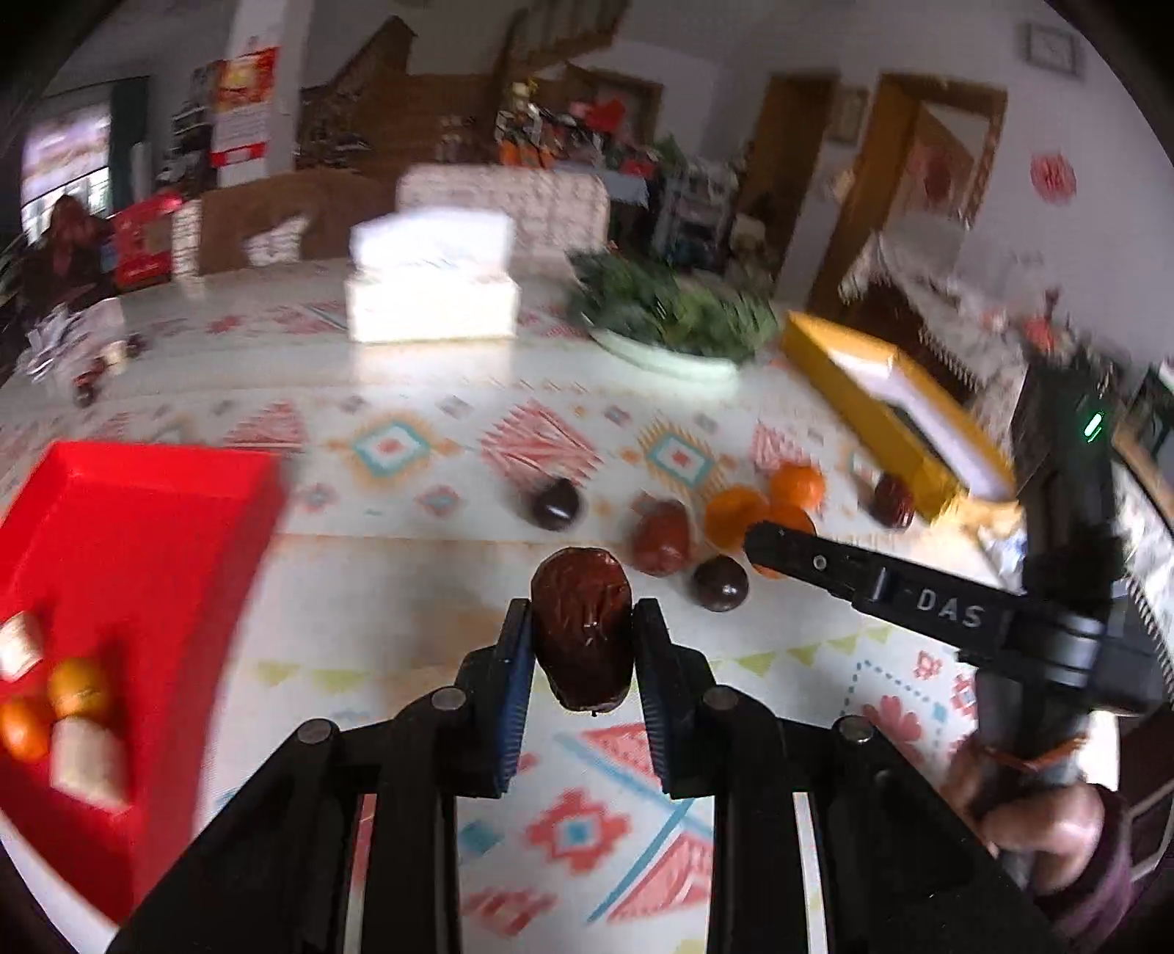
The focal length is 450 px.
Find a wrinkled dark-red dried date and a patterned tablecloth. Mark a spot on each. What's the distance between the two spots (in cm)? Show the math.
Wrinkled dark-red dried date: at (584, 635), depth ≈ 10.2 cm
Patterned tablecloth: at (412, 588), depth ≈ 18.8 cm
Gap across the image ≈ 7.7 cm
Depth gap = 18.8 − 10.2 = 8.6 cm
Straight-line distance = √(gap across the image² + depth gap²) = √(7.7² + 8.6²) = 11.5 cm
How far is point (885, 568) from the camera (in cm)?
10.7
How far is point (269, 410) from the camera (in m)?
0.255
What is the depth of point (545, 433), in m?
0.285
